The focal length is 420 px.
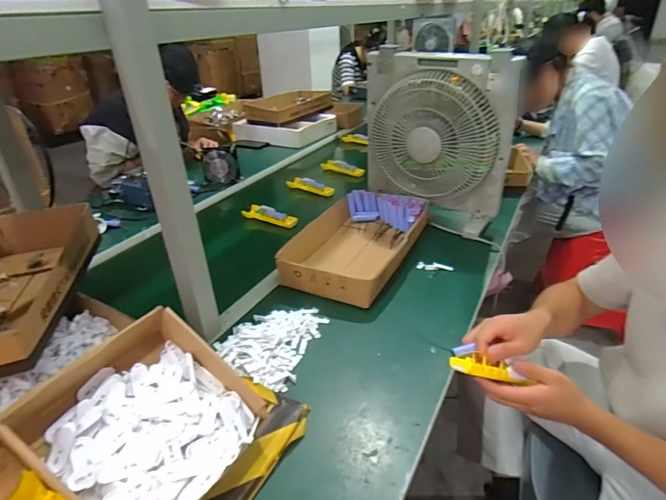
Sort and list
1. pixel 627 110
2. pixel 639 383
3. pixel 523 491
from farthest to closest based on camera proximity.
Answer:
pixel 627 110 > pixel 523 491 > pixel 639 383

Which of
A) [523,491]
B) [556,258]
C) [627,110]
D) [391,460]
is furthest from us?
[556,258]

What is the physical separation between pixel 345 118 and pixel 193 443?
1.728 meters

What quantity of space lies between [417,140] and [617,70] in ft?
6.698

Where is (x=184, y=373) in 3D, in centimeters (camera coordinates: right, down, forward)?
(-19.5, 16.3, 56.0)

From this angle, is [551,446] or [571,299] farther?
[551,446]

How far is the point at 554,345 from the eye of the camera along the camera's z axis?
0.892 m

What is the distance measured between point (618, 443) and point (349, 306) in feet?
1.516

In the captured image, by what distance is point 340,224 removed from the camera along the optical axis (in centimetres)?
110.5

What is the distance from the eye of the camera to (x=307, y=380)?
2.229 ft

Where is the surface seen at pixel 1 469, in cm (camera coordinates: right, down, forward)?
(-42.9, 28.4, 55.0)

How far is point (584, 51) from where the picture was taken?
2303mm

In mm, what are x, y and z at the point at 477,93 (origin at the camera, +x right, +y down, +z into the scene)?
(316, -342, 930)

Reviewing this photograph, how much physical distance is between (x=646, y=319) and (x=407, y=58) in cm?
72.0

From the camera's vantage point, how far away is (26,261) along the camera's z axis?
823 mm

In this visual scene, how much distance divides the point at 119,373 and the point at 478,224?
0.855 m

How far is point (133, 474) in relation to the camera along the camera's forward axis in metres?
0.465

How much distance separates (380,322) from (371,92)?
604 millimetres

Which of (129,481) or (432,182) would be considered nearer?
(129,481)

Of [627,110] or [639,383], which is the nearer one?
[639,383]

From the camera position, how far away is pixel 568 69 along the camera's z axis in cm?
146.0

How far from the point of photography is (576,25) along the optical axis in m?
2.157

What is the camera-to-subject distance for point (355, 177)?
1483 millimetres
